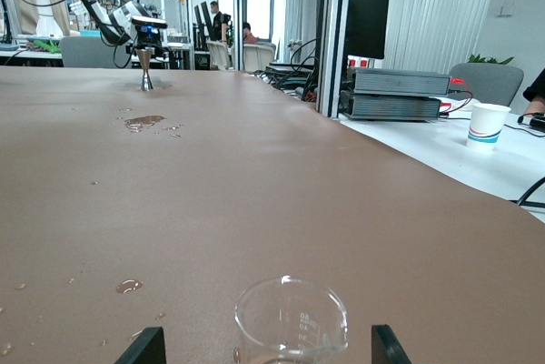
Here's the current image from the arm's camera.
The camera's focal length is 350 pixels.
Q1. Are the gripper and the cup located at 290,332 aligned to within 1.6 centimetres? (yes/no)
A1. No

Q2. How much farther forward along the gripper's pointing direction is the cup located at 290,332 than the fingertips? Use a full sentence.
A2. Along where the gripper points, the separation between its tips and the cup located at 290,332 is 5.9 centimetres.

